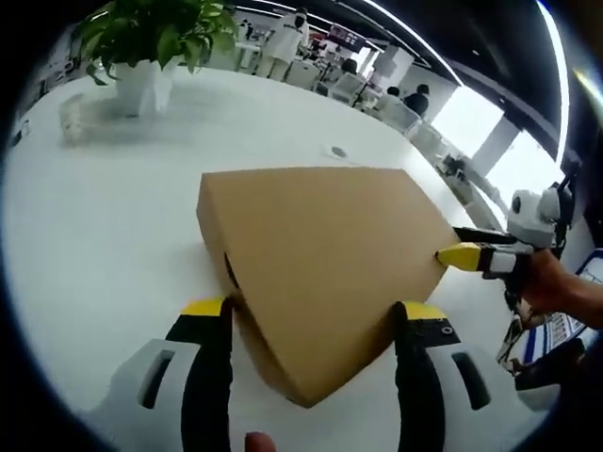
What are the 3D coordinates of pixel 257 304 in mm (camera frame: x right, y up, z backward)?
(-25, -41, -86)

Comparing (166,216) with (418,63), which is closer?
(166,216)

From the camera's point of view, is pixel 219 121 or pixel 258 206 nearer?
pixel 258 206

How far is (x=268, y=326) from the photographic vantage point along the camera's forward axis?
0.081 m

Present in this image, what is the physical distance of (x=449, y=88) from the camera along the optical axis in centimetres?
379.1

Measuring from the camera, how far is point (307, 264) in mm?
111

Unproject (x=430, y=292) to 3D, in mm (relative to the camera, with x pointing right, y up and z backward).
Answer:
(102, -63, -139)

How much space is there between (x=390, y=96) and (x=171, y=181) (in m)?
3.213

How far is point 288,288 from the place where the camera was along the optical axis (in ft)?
0.319

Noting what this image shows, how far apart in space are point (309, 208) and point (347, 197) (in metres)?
0.043

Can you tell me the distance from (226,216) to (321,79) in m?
3.345

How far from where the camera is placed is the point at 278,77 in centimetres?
221.7

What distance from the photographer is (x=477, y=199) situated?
1.665 meters

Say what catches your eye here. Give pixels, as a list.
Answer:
- white table [104,235]

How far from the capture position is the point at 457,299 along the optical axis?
0.963 ft

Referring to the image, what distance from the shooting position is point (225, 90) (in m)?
0.470

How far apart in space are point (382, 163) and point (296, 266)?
1.666ft

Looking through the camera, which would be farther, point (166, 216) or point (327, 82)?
point (327, 82)
